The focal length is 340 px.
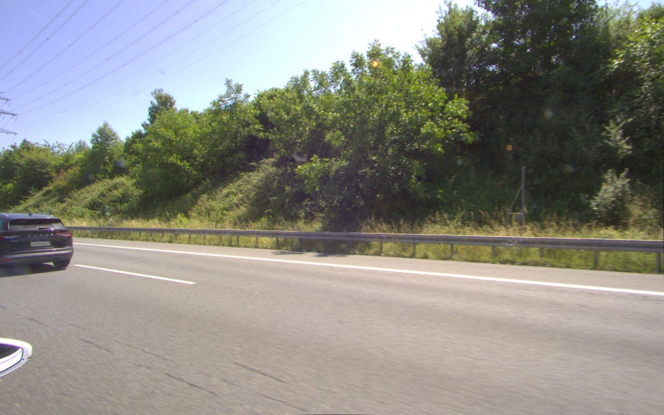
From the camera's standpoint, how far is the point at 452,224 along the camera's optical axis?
14241 mm

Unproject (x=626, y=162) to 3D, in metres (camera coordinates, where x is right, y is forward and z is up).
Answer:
(12.20, 14.09, 2.07)

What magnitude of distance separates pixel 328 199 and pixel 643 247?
1423cm

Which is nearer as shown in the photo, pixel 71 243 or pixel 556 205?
pixel 71 243

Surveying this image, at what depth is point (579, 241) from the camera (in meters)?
9.79

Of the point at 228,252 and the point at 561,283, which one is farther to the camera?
the point at 228,252

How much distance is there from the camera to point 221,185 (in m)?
27.9

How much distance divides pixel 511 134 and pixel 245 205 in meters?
16.5

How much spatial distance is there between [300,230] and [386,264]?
8.97 metres

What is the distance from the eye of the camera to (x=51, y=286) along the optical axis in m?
7.30

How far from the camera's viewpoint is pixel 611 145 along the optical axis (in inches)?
535

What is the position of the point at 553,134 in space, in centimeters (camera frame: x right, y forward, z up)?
(981, 1506, 338)

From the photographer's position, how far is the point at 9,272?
29.6ft

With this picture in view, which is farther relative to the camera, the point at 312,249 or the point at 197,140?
the point at 197,140

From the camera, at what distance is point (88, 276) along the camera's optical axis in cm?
842

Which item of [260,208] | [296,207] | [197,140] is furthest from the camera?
[197,140]

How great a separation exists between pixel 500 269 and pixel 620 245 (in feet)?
10.8

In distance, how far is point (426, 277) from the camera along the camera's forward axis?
830 cm

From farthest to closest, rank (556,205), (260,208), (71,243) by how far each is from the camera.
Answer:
(260,208) > (556,205) > (71,243)

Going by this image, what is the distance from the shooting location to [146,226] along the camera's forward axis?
2254cm

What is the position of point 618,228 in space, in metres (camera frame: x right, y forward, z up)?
(10.27, 12.20, -0.51)

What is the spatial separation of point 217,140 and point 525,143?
22.7 meters

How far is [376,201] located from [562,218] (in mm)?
8529
